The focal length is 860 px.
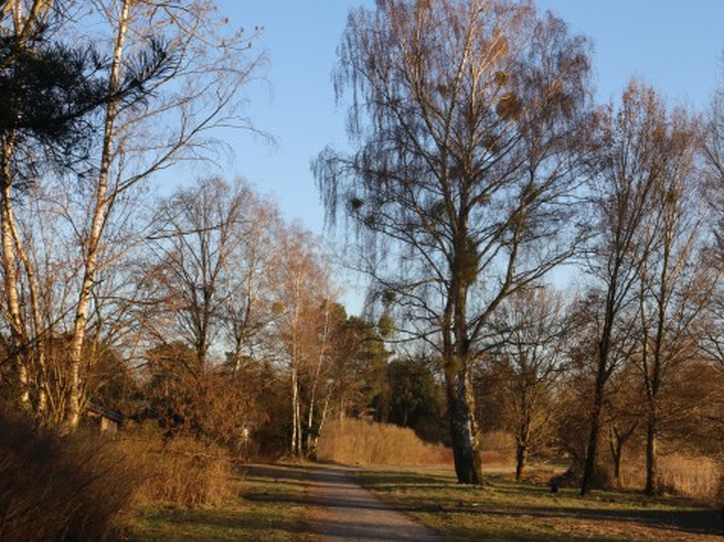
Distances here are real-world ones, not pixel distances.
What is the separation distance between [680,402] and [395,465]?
3060 cm

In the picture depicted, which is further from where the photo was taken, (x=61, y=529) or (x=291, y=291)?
(x=291, y=291)

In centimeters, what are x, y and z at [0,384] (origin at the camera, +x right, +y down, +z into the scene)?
(-414, 130, 997)

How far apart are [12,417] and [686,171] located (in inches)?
982

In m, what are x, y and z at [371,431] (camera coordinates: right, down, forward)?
(0.64, 11.19, 59.56)

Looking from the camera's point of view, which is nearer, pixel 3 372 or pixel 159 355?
pixel 3 372

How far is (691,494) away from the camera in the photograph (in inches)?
1236

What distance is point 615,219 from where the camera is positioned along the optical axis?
27.7m

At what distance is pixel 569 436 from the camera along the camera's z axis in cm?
3323

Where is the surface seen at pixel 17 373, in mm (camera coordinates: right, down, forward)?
(-4473, 1338, 11285)

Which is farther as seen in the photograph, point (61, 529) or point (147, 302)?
point (147, 302)

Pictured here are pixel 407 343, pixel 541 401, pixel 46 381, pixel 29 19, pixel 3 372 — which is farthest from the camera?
pixel 541 401

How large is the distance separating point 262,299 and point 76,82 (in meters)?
41.4

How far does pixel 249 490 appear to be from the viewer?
2374 cm

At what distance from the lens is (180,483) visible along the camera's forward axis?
715 inches

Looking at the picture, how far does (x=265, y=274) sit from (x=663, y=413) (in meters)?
24.9

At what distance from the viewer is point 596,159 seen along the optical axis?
83.6 ft

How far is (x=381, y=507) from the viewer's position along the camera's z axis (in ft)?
66.9

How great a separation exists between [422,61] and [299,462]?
31.5 meters

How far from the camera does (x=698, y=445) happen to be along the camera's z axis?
26.3 metres

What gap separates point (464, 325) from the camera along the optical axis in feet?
85.5

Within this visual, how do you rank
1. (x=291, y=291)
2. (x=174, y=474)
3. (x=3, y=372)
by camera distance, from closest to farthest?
(x=3, y=372) → (x=174, y=474) → (x=291, y=291)

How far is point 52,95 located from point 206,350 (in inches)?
1547
